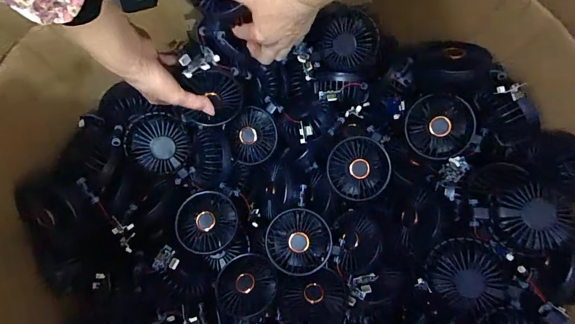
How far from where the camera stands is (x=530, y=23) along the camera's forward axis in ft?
1.329

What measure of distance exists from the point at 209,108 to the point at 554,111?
1.403 ft

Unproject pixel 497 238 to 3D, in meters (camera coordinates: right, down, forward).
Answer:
(0.245, 0.089, 0.429)

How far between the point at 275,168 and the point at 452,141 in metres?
0.253

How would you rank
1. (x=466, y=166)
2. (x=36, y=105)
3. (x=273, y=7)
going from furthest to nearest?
(x=466, y=166), (x=36, y=105), (x=273, y=7)

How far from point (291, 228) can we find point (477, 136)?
28.1 centimetres

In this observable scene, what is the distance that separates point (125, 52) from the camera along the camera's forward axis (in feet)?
1.236

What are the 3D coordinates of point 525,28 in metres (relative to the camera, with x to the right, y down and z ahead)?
(0.269, -0.150, 0.413)

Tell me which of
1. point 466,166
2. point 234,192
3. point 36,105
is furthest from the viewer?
point 234,192

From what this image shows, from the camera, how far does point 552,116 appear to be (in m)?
0.444

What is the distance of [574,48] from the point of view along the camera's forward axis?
0.389 m

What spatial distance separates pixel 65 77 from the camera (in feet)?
1.444

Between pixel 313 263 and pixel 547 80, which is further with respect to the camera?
pixel 313 263

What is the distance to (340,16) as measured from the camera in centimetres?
51.3

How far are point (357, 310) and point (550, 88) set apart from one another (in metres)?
0.387

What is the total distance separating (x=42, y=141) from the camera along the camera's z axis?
0.444 m

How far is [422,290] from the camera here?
0.538m

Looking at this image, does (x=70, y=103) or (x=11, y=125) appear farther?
(x=70, y=103)

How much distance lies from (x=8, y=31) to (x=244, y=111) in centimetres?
28.1

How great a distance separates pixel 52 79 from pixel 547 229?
60.9 centimetres

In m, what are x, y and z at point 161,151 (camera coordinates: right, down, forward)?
(-0.169, -0.013, 0.492)

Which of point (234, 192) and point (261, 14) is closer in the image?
point (261, 14)

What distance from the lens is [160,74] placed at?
0.430 m
